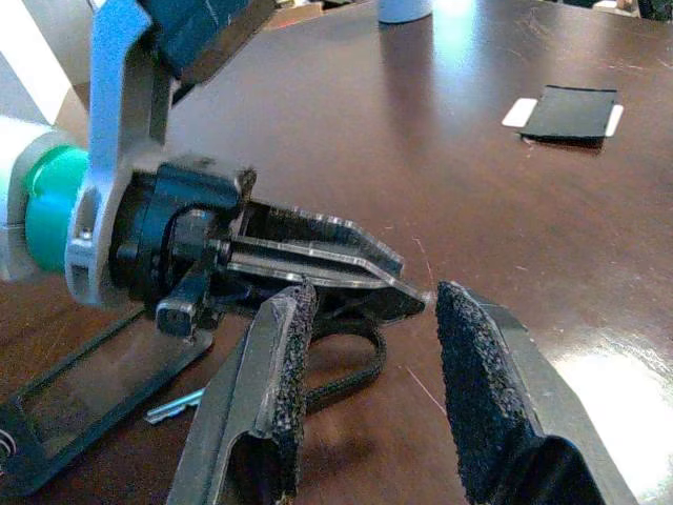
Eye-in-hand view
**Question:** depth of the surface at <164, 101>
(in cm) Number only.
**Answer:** 15.2

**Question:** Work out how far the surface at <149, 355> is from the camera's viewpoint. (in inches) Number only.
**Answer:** 8.4

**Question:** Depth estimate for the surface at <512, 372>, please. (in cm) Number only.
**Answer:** 7.5

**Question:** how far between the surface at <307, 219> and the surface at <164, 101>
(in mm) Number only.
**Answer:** 67

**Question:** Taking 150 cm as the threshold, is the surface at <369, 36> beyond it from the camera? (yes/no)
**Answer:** no

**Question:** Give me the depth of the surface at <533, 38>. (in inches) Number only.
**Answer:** 18.5

